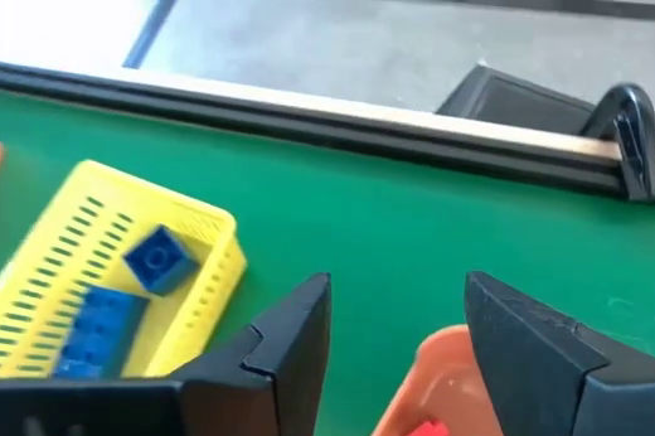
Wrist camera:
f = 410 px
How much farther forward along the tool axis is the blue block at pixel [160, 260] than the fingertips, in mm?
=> 143 mm.
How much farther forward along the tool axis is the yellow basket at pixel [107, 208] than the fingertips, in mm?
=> 161 mm.
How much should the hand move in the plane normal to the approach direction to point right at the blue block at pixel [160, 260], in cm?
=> Left by 14.5 cm; down by 5.7 cm.
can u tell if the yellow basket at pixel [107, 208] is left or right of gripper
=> Left.
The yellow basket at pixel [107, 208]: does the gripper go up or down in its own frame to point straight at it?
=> Down.
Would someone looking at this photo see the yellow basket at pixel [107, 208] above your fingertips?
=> Yes.
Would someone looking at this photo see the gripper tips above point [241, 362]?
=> Yes.
